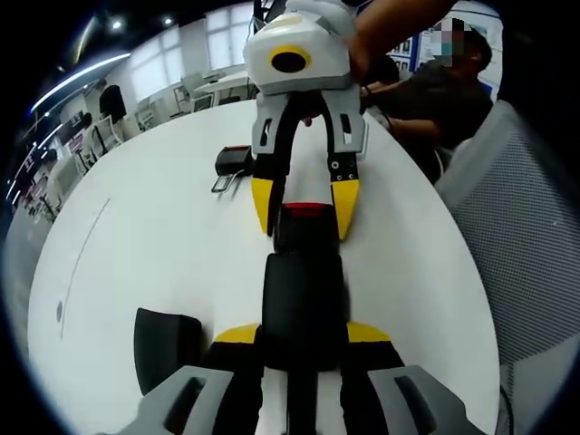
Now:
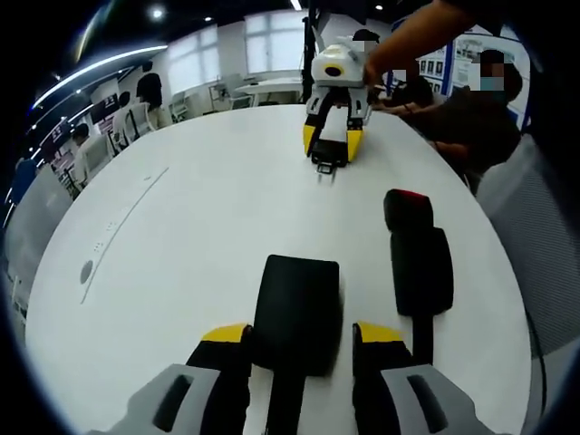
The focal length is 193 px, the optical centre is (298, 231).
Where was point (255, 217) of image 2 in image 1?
[157, 249]
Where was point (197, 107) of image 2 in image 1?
[162, 111]
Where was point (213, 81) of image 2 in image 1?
[177, 82]
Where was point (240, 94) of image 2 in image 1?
[200, 94]
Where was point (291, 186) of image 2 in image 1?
[194, 207]
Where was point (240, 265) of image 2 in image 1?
[143, 299]
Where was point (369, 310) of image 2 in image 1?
hidden
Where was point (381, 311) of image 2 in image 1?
hidden
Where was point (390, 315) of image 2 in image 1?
hidden
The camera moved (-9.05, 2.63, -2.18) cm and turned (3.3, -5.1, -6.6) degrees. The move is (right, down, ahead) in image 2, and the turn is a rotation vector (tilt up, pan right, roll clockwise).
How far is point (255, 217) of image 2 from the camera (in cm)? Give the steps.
Same point in image 1: (157, 249)
Lens distortion: too large to triangulate
Depth by eye ≈ 19.7 cm
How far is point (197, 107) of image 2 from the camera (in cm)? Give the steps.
Same point in image 1: (162, 111)
Lens distortion: too large to triangulate
Depth by eye ≈ 299.1 cm
